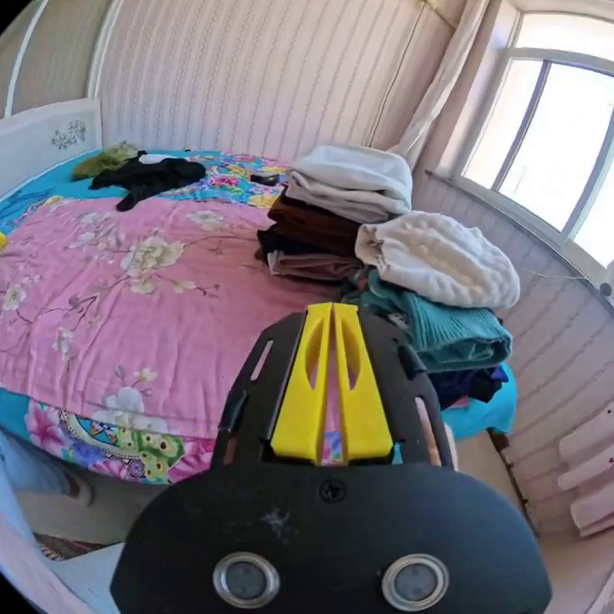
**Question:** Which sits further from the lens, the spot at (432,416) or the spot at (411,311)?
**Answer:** the spot at (411,311)

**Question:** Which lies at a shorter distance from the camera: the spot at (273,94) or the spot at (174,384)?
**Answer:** the spot at (174,384)

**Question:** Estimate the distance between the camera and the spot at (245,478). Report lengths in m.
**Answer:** around 0.048m

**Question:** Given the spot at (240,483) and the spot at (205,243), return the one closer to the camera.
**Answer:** the spot at (240,483)

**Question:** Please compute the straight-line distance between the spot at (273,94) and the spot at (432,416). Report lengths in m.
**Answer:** around 2.074m

